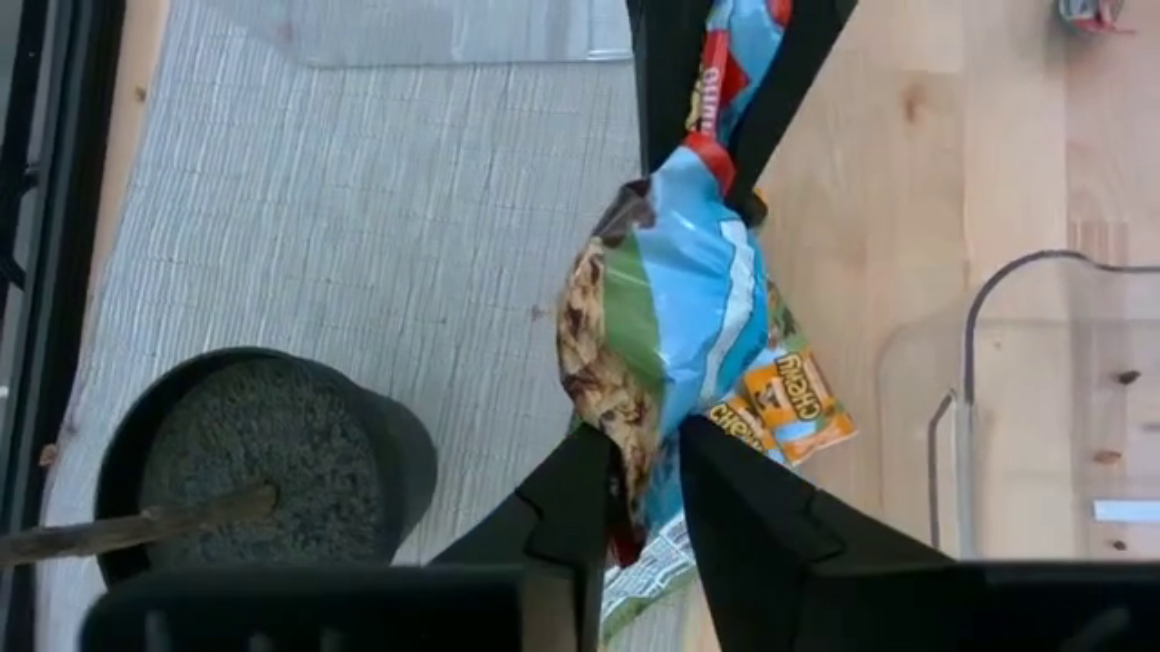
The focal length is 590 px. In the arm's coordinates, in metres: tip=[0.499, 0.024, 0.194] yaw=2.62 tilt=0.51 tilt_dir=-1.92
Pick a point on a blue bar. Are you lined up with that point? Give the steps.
Blue bar: at (691, 297)
Going straight down, the gripper lands at: (639, 433)
Offset right in the picture ≈ 0.008 m
Offset up in the picture ≈ 0.020 m
Picture right, in the arm's axes = (cos(yaw), sin(yaw)) = (cos(2.62), sin(2.62)) = (-0.867, 0.498)
Picture up, in the arm's axes = (-sin(yaw), cos(yaw)) = (-0.498, -0.867)
Move = offset right × picture right + offset up × picture up = 0.008 × (-0.867, 0.498) + 0.020 × (-0.498, -0.867) = (-0.017, -0.013) m
Target = tip + move = (0.499, 0.024) + (-0.017, -0.013) = (0.482, 0.011) m
Distance to move = √((-0.017)² + (-0.013)²) = 0.021 m
Lined up (within 0.02 m)? 0.021 ≥ 0.02, so no
